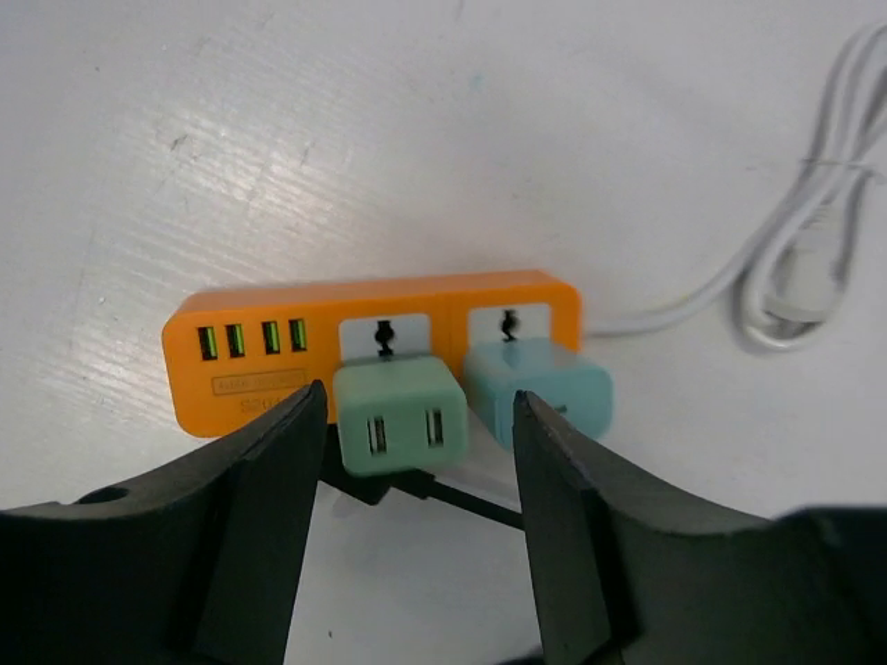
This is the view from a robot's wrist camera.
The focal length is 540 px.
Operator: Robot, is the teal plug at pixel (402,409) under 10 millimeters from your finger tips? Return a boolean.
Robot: false
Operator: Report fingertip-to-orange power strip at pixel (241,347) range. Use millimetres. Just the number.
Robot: 84
